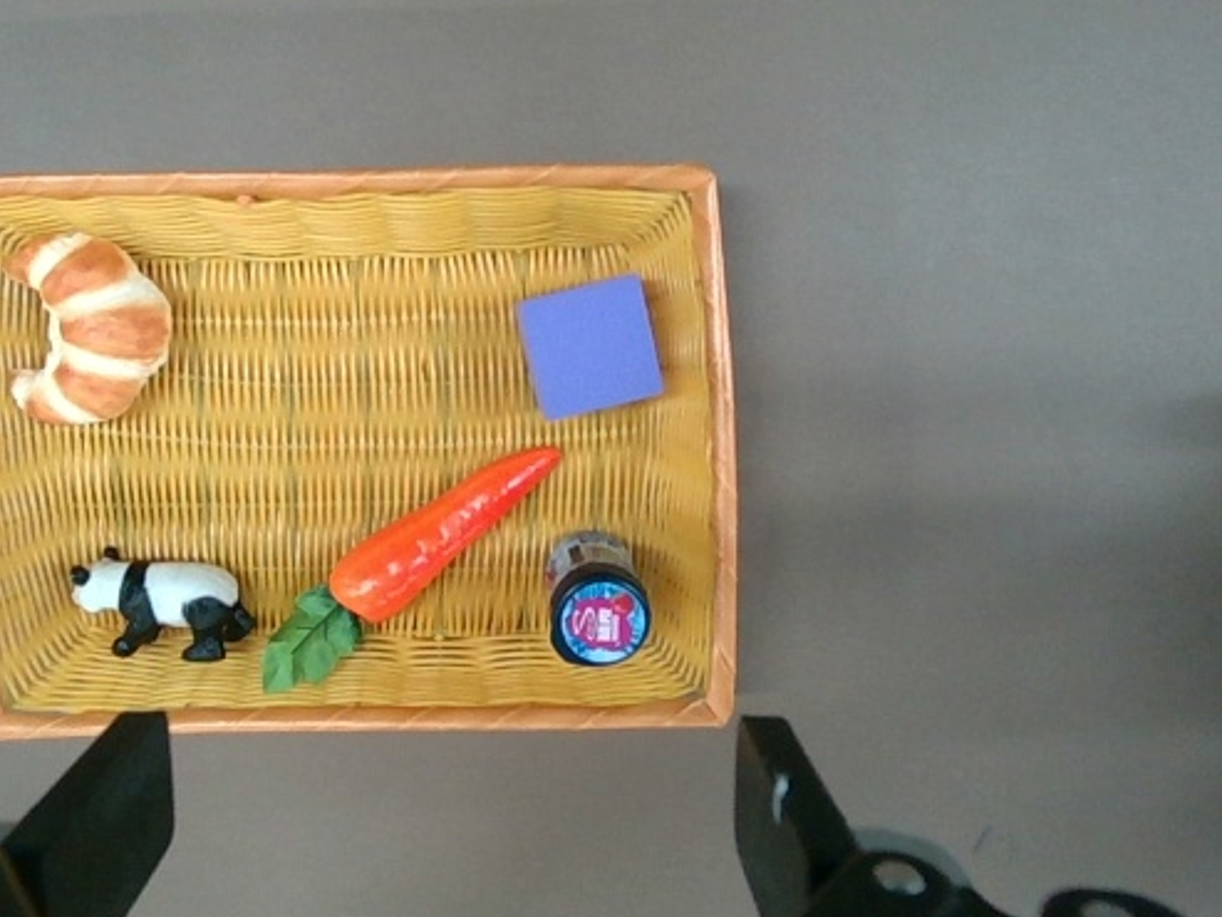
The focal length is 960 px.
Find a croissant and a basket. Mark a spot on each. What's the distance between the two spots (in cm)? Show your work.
Croissant: pixel (105, 306), depth ≈ 48.2 cm
Basket: pixel (343, 375), depth ≈ 53.4 cm
Difference across the image ≈ 11.6 cm
Depth difference = 53.4 - 48.2 = 5.2 cm
Straight-line distance = √(difference across the image² + depth difference²) = √(11.6² + 5.2²) = 12.7 cm
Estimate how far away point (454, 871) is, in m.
0.57
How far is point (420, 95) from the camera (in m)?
0.52
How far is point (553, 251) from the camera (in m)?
0.53
